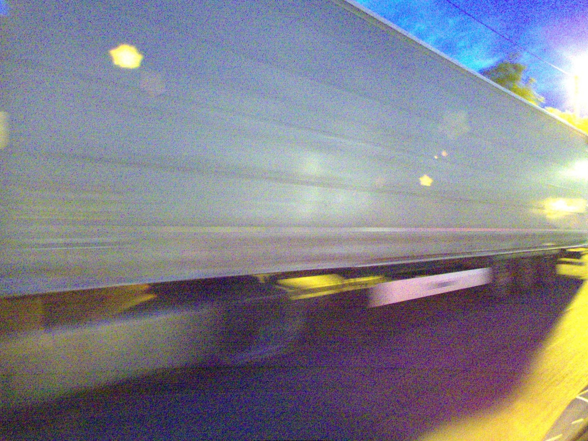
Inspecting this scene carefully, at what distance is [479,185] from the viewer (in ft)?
20.3

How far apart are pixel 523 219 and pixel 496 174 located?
4.80 feet

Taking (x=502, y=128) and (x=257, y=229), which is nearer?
(x=257, y=229)

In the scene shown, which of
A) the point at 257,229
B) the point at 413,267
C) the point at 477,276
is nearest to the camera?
the point at 257,229

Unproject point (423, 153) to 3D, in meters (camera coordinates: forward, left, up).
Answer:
(5.18, -1.85, 0.92)

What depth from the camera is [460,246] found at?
586 centimetres

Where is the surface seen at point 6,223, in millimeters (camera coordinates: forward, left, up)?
(2282, 1799, -19)

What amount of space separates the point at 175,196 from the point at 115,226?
56 cm

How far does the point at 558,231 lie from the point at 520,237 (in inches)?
87.3

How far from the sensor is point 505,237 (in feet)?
22.4

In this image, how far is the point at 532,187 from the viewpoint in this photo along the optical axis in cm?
763

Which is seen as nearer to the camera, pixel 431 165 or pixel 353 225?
pixel 353 225

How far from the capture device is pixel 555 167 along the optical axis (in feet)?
28.3

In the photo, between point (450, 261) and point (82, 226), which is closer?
point (82, 226)

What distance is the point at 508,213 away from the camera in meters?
7.04

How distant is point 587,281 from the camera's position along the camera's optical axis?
9053 mm

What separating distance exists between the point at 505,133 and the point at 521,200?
1.38m

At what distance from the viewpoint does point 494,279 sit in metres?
6.83

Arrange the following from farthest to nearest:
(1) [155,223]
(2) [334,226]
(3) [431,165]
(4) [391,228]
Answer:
(3) [431,165]
(4) [391,228]
(2) [334,226]
(1) [155,223]

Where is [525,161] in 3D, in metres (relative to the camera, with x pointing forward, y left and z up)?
(7.47, -4.75, 1.16)

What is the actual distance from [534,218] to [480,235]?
2.37 metres

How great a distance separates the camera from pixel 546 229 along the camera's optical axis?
8270 mm

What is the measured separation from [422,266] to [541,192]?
13.2ft
